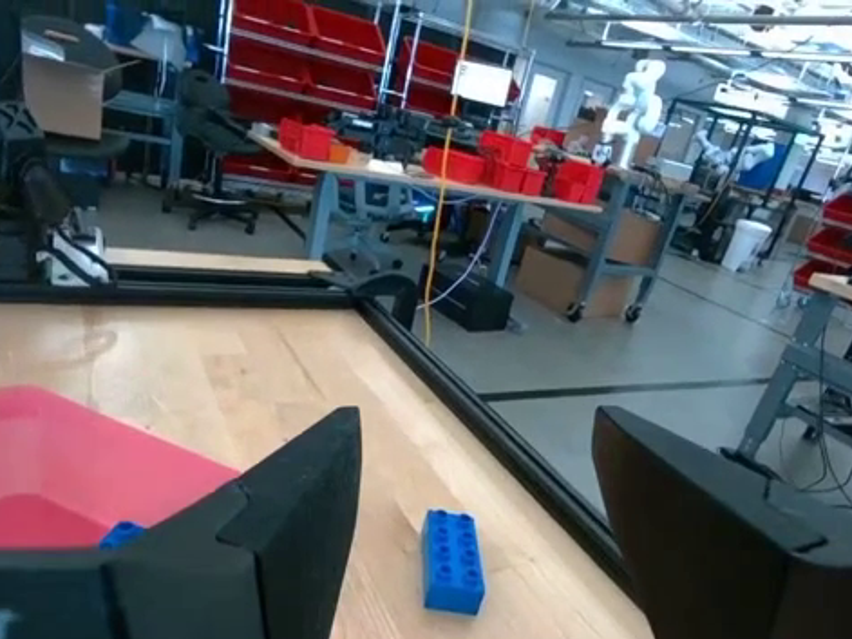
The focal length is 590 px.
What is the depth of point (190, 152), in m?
4.005
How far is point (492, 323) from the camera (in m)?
3.330
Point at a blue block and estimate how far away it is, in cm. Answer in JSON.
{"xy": [451, 554], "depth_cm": 35.0}
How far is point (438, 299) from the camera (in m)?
3.378
